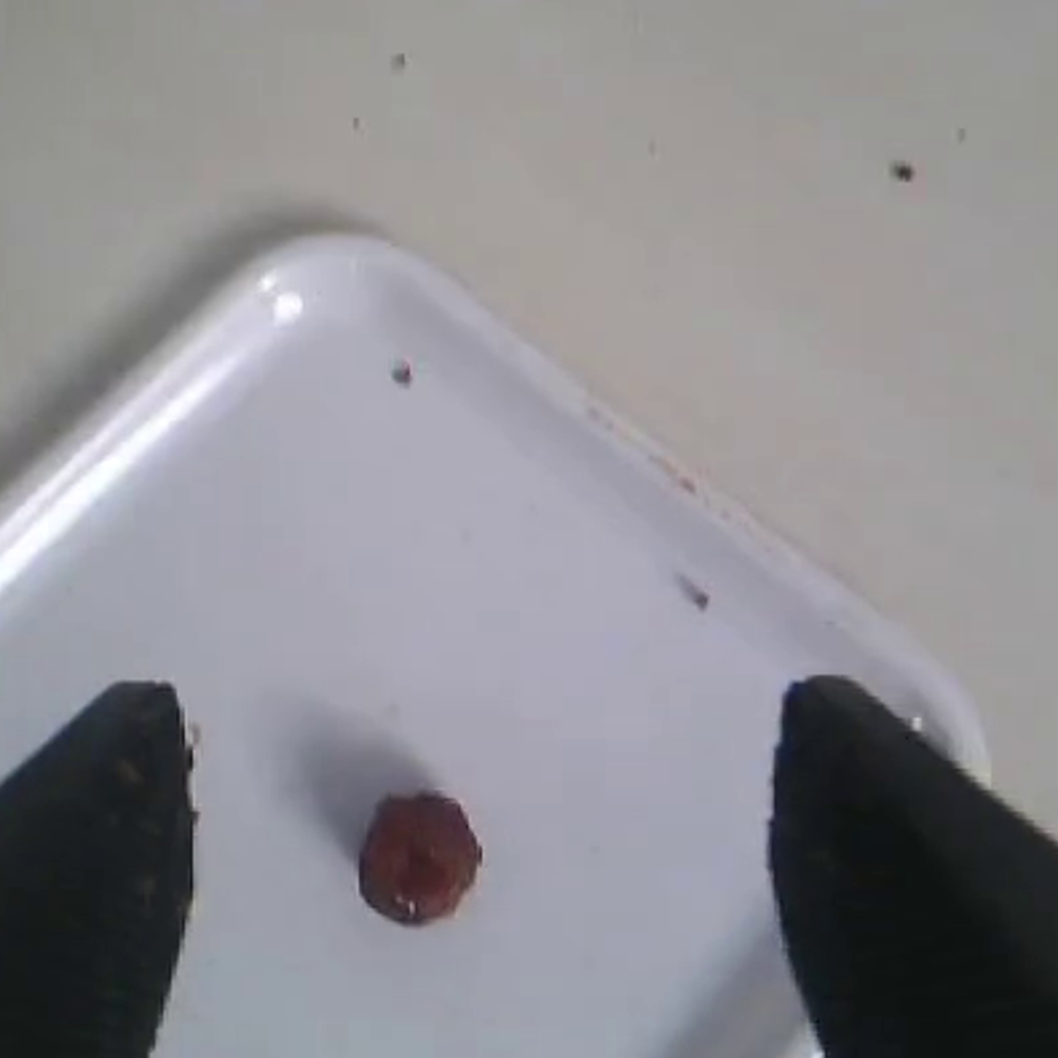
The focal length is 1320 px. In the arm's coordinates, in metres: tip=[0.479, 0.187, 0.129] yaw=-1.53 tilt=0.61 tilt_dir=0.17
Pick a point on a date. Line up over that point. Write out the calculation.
Date: at (421, 858)
Where the gripper would land: (528, 758)
Error right in the picture ~ -0.020 m
Error up in the picture ~ -0.018 m
Picture right, in the arm's axes = (cos(yaw), sin(yaw)) = (cos(-1.53), sin(-1.53)) = (0.041, -0.999)
Picture up, in the arm's axes = (-sin(yaw), cos(yaw)) = (0.999, 0.041)
Move = error right * picture right + error up * picture up = -0.020 * (0.041, -0.999) + (-0.018) * (0.999, 0.041) = (-0.019, 0.019) m
New position = tip + move = (0.479, 0.187) + (-0.019, 0.019) = (0.460, 0.206) m
Distance to move = sqrt((-0.019)**2 + 0.019**2) = 0.027 m
Lined up already (within 0.02 m)? 0.027 >= 0.02, so no
